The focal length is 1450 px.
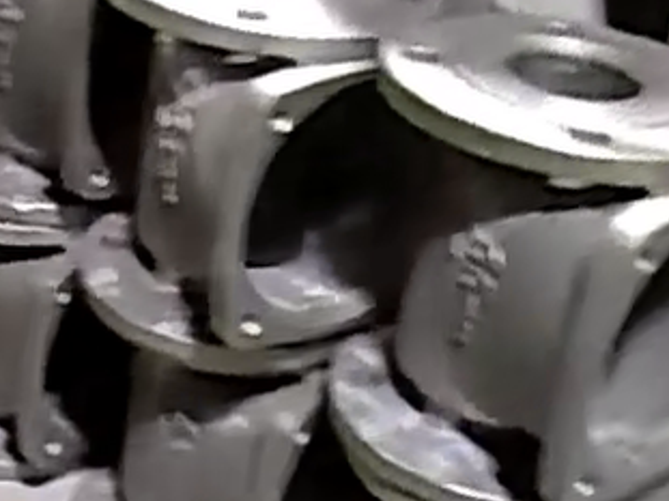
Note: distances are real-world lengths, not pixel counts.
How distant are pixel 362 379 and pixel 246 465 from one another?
0.351 feet

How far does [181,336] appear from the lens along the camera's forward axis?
2.576 ft

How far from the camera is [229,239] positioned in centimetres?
68.3

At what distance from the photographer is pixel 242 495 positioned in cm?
83.9

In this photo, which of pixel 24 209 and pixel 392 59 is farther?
pixel 24 209

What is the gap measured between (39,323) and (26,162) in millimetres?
105

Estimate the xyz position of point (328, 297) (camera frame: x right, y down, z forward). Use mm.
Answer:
(-4, 25, 781)

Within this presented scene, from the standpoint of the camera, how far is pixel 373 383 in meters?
0.763

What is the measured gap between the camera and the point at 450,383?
695mm

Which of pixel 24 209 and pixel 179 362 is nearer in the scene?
pixel 179 362

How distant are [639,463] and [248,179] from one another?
232 mm

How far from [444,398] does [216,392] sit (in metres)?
0.184

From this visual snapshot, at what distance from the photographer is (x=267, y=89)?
68.2 cm

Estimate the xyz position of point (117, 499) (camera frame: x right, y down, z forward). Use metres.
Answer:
(-0.143, 0.164, 0.953)

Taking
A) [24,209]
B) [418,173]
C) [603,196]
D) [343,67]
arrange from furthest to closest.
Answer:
[24,209], [418,173], [343,67], [603,196]

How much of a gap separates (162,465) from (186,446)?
0.030 metres

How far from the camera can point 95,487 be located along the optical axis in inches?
37.84

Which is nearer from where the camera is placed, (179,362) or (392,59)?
(392,59)

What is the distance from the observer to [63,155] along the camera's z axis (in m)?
0.890

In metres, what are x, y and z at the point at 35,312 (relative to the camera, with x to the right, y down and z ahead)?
(-0.192, 0.040, 0.929)

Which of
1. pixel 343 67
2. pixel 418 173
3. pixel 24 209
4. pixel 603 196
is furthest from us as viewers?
pixel 24 209

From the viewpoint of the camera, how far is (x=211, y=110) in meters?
0.724

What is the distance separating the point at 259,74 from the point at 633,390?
0.792ft
